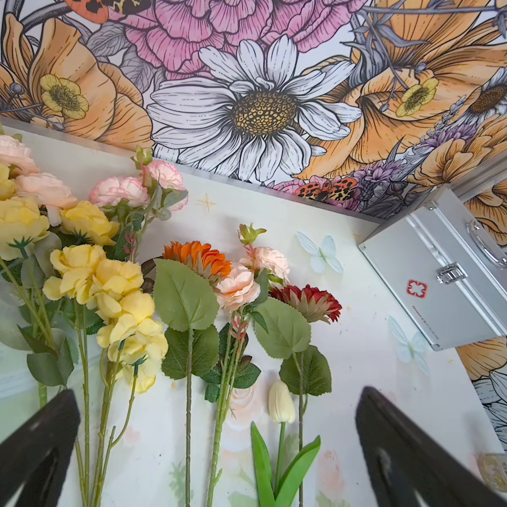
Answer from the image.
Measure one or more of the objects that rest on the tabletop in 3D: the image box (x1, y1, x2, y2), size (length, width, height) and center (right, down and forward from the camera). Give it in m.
1. yellow flower: [44, 245, 106, 305]; [0.052, 0.047, 0.062]; [-0.183, 0.027, 0.274] m
2. white tulip: [268, 379, 296, 423]; [0.043, 0.023, 0.031]; [0.028, 0.172, 0.362] m

